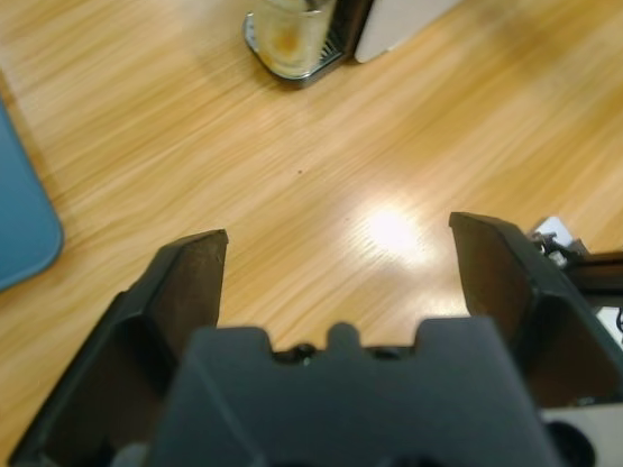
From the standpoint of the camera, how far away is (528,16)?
0.43 m

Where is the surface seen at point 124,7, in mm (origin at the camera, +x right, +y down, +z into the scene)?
(-186, -224, 354)

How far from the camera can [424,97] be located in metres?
0.39

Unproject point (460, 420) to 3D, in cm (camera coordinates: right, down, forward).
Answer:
(2.0, 2.5, 4.1)

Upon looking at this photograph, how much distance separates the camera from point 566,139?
40.8 centimetres

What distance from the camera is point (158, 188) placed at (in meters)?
0.33

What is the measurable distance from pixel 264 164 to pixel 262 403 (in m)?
0.32

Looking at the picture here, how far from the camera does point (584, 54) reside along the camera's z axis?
17.02 inches

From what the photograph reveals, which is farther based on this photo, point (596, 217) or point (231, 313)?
point (596, 217)

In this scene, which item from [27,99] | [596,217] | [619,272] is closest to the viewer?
[619,272]

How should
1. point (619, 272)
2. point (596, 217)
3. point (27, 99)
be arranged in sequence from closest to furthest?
1. point (619, 272)
2. point (27, 99)
3. point (596, 217)

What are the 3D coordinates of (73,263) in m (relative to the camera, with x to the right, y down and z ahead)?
(-0.214, 0.027, 0.312)

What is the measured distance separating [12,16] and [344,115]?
1.099 ft

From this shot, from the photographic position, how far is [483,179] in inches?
15.07

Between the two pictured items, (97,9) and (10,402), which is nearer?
(10,402)

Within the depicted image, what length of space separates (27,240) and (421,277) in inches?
14.86

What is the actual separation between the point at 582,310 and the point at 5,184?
16.45 inches

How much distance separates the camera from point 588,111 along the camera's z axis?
0.42 m

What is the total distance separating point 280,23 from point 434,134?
8.07 inches

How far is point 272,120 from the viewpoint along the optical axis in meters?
0.36

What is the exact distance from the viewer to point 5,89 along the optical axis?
12.85 inches

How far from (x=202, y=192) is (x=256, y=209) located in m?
0.05

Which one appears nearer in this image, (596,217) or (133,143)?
(133,143)
